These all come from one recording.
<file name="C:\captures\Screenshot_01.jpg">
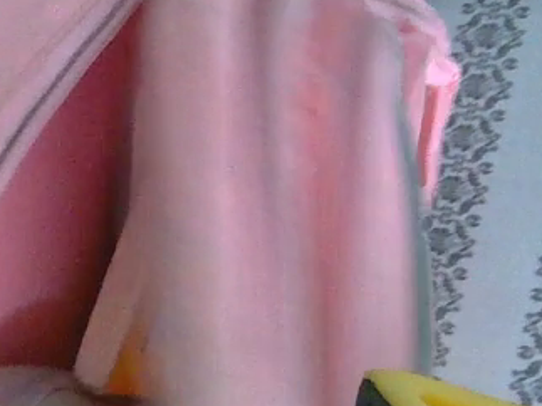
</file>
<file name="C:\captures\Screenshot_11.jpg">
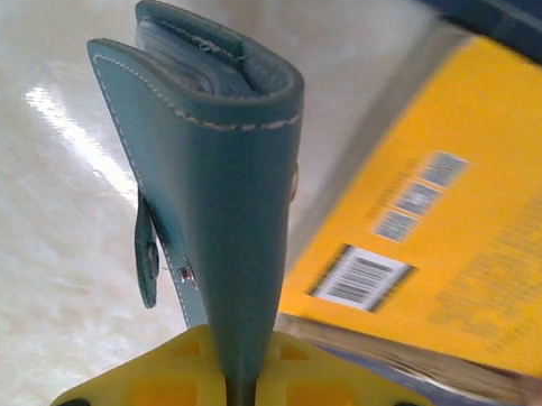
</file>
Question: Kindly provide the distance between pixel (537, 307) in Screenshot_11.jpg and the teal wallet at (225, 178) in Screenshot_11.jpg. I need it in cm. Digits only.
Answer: 22.8

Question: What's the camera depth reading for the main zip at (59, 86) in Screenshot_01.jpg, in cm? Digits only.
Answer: 14.6

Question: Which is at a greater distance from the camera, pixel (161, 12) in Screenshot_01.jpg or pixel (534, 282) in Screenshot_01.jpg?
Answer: pixel (534, 282) in Screenshot_01.jpg

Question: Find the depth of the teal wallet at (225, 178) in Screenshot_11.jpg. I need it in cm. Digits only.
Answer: 6.1

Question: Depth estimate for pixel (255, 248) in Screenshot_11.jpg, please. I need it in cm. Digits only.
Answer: 6.6

